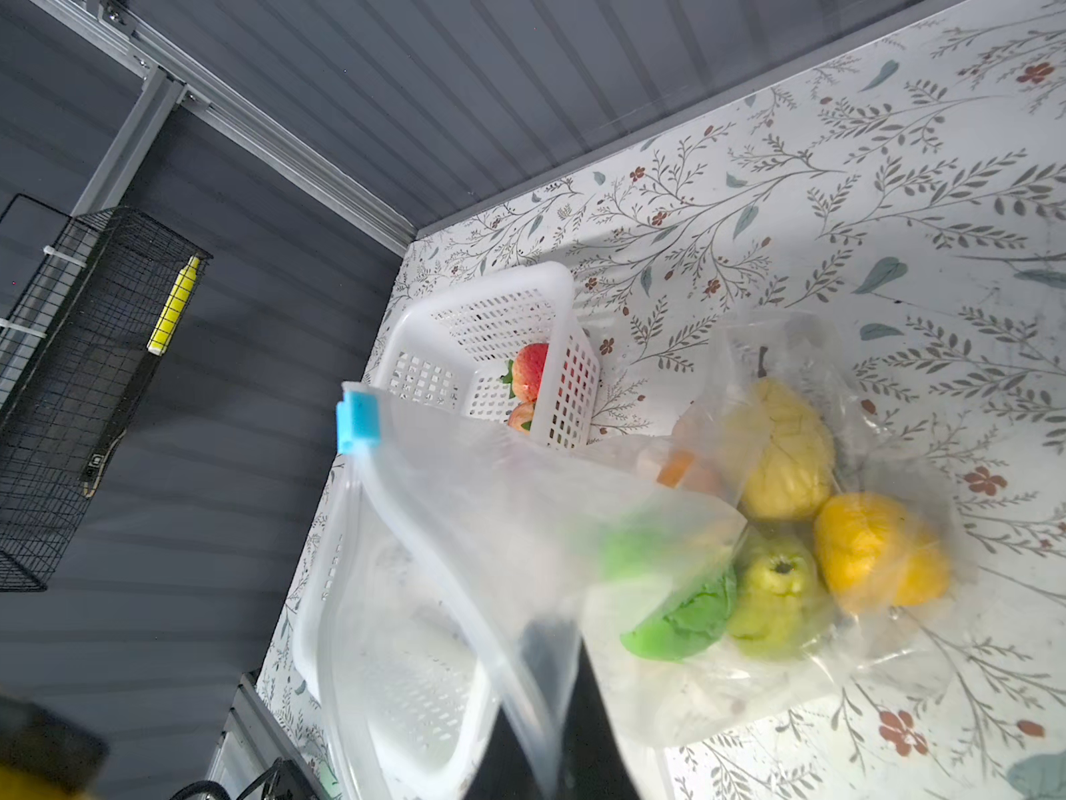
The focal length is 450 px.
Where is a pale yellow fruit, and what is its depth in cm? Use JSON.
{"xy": [787, 487], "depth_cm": 23.8}
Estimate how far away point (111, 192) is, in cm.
56.9
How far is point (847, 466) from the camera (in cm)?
26.8
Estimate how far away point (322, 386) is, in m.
0.768
